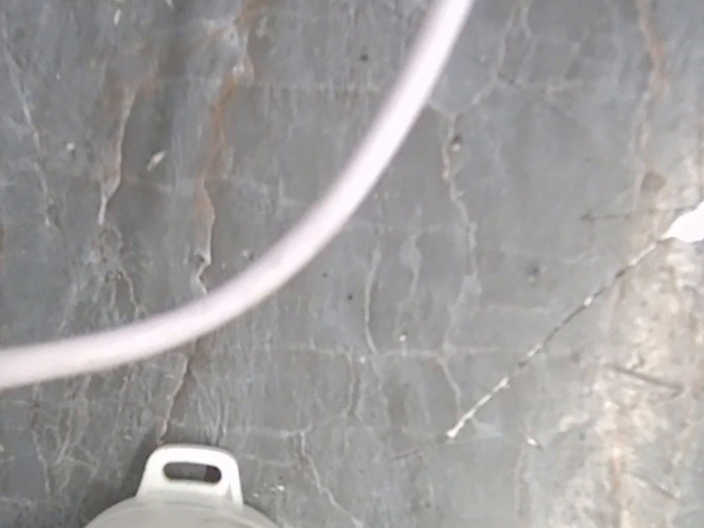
**Question:** Compute the depth of point x=273, y=136 in camera coordinates.
**Answer:** 5.5 in

**Question:** Need depth of point x=314, y=461 from the camera.
**Answer:** 5.5 in

**Question:** how far between point x=273, y=136 and point x=314, y=461
**Answer:** 2.3 in

**Question:** Give me the range from the camera to point x=553, y=438.
**Answer:** 5.7 in

**Question:** How long would a straight line from point x=448, y=434 to point x=592, y=449 be?
**Answer:** 1.1 in

